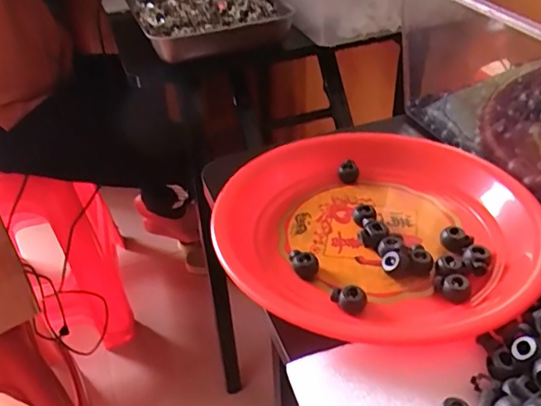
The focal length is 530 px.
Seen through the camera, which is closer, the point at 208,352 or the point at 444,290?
the point at 444,290

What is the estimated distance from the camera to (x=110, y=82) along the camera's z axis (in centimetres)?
78.9

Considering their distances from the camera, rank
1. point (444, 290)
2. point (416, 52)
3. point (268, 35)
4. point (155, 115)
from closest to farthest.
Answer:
point (444, 290) < point (268, 35) < point (416, 52) < point (155, 115)

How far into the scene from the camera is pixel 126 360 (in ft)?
3.897

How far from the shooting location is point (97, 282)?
1.158 metres

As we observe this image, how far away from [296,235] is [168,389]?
881 mm

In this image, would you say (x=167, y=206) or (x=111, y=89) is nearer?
(x=111, y=89)

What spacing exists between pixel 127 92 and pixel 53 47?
0.409ft

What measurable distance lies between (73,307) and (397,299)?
0.918 metres

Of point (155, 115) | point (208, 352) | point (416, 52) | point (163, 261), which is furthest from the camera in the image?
point (163, 261)

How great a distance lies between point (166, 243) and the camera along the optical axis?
1.476m

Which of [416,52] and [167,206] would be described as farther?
[167,206]

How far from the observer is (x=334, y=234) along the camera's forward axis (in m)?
0.402

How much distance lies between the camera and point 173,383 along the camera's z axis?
3.822 ft

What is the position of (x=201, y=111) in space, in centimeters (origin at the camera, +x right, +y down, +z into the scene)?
(-11.3, -15.0, 87.3)

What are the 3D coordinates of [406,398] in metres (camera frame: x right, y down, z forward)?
(0.073, 0.105, 0.289)

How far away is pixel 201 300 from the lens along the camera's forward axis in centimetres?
139.6

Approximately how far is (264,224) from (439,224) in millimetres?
133

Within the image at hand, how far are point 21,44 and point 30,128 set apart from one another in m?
0.150

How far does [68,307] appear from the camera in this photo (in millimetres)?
1103

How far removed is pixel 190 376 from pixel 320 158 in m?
0.848

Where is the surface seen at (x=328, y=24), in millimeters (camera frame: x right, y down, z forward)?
(78, -241, 719)

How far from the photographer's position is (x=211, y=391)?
1141mm
